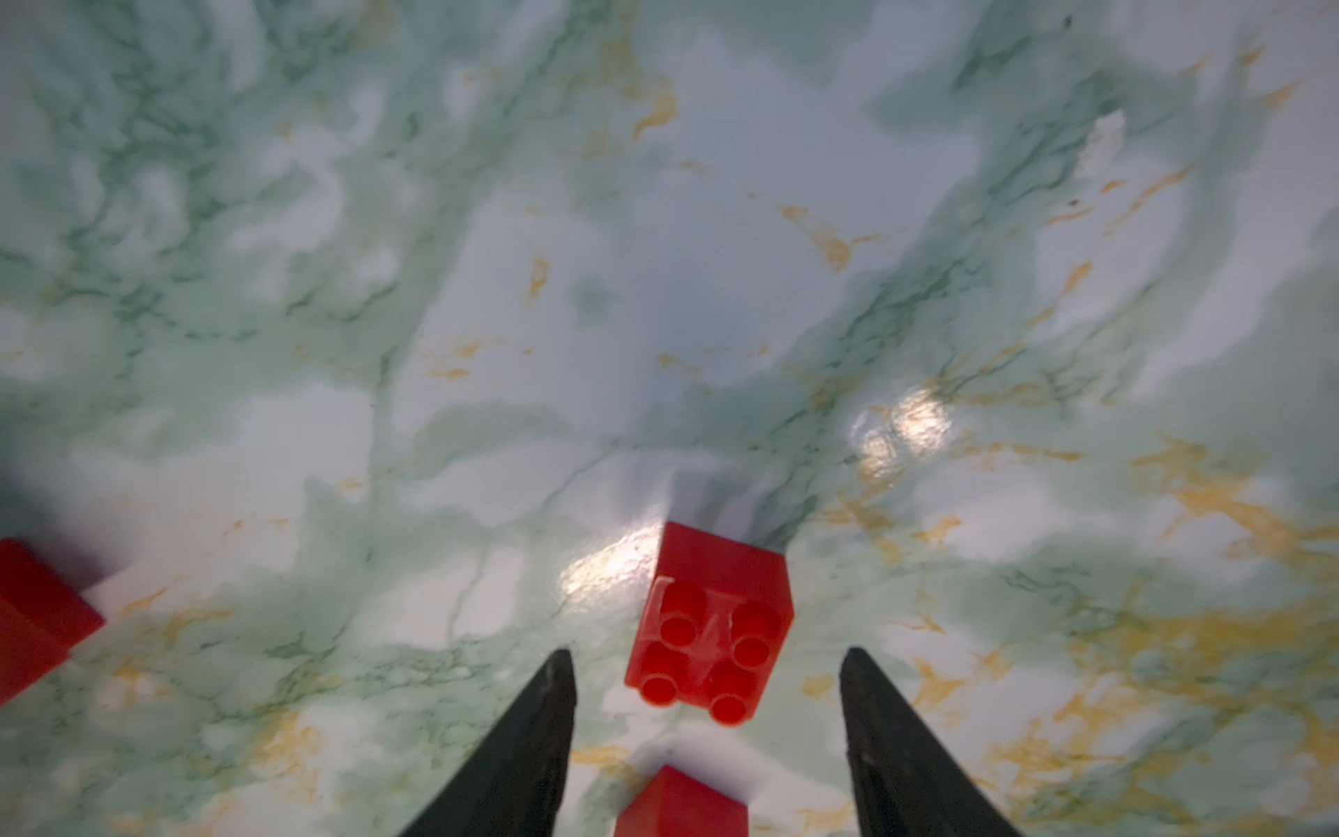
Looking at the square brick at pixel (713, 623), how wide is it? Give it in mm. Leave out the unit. 30
